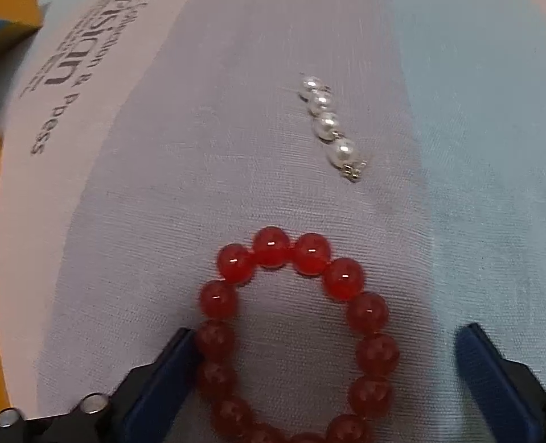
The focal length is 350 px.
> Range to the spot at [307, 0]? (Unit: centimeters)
about 20.2 centimeters
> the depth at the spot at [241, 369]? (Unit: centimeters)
about 10.5 centimeters
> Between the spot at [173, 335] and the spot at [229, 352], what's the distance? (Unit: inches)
about 0.8 inches
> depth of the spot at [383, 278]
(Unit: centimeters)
about 11.2 centimeters
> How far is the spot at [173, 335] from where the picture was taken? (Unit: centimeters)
about 11.3 centimeters
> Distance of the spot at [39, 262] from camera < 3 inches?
no
